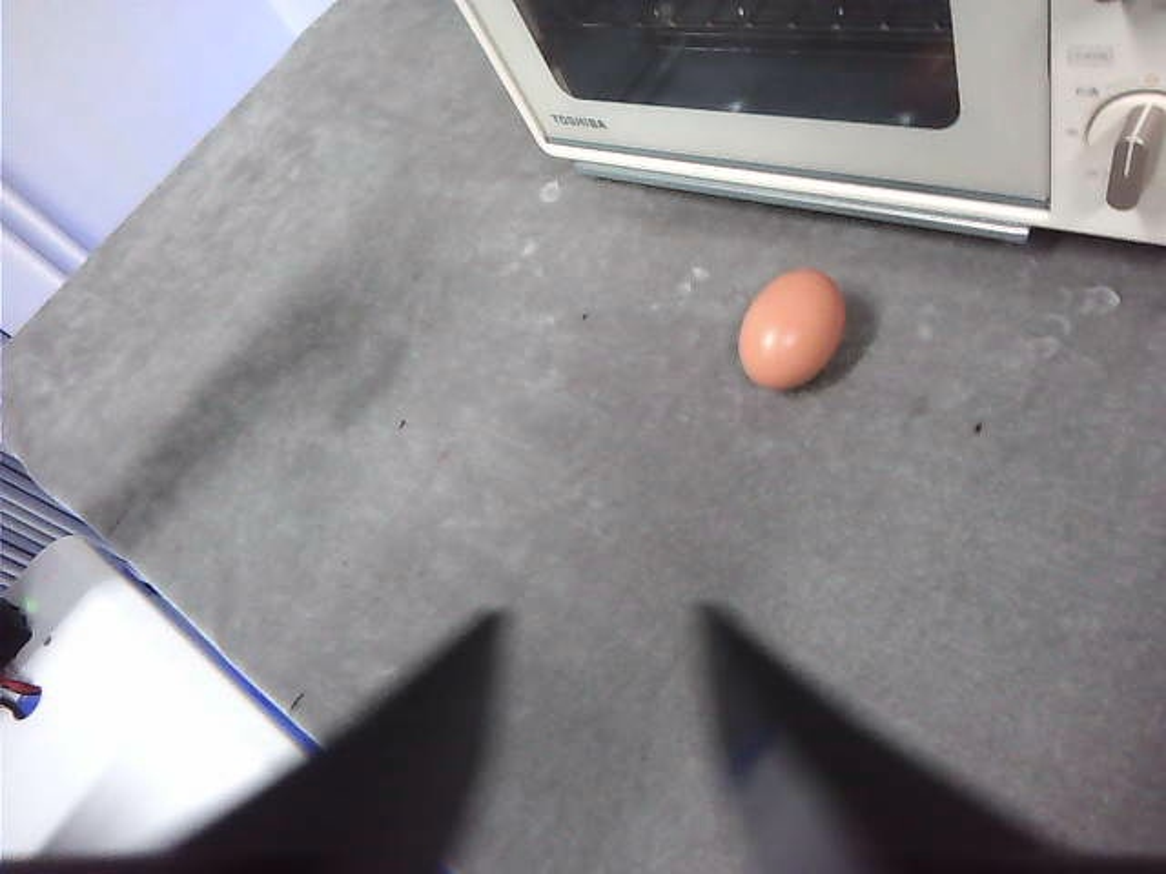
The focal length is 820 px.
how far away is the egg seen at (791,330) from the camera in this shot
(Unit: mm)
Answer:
351 mm
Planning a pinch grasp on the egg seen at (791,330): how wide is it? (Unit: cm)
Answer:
4 cm
